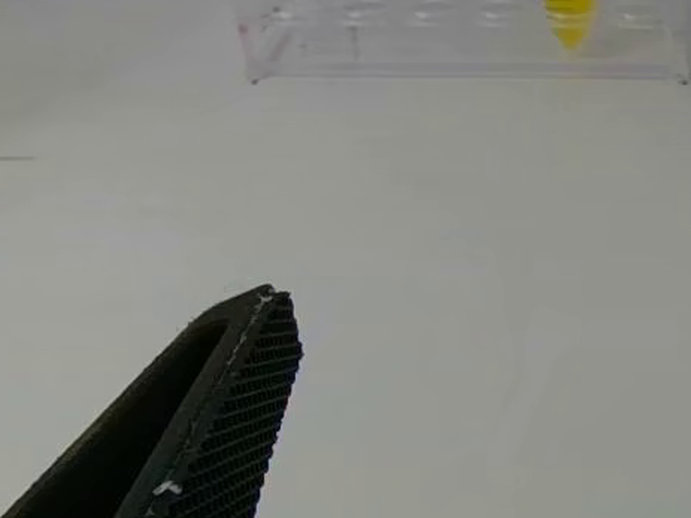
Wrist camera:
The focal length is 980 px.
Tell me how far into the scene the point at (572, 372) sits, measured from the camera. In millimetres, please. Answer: ~320 millimetres
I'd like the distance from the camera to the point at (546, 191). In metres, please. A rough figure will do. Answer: ~0.42 metres
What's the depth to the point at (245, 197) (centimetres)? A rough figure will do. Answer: ~45 centimetres
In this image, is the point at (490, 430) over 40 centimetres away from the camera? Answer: nope
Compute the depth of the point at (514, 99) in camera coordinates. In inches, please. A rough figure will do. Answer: ~20 inches
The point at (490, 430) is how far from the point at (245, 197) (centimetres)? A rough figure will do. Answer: ~19 centimetres
